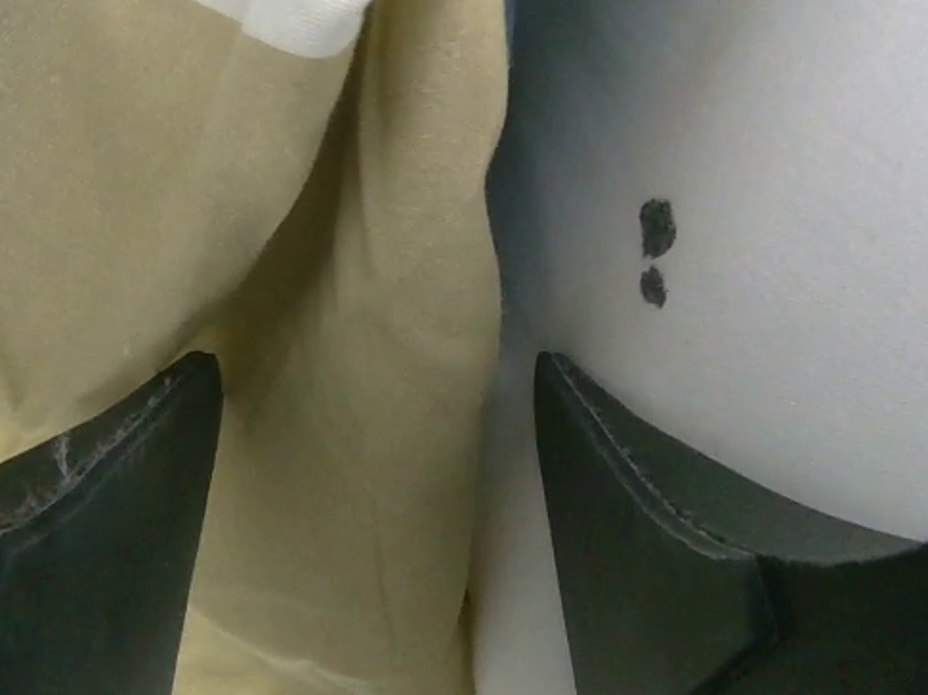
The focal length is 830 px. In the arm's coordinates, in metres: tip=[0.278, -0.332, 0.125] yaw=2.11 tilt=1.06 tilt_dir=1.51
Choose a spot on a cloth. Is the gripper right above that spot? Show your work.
Cloth: pixel (39, 149)
Where the gripper would land: (275, 300)
Error right in the image ~ -0.001 m
Error up in the image ~ 0.019 m
Image right, in the arm's axes = (cos(yaw), sin(yaw)) = (cos(2.11), sin(2.11)) = (-0.513, 0.858)
Image up, in the arm's axes = (-sin(yaw), cos(yaw)) = (-0.858, -0.513)
Move = error right * image right + error up * image up = -0.001 * (-0.513, 0.858) + 0.019 * (-0.858, -0.513) = (-0.016, -0.011) m
Target = tip + move = (0.278, -0.332) + (-0.016, -0.011) = (0.262, -0.343) m
Distance to move = sqrt((-0.016)**2 + (-0.011)**2) = 0.019 m
Lined up (within 0.02 m)? 0.019 < 0.02, so yes
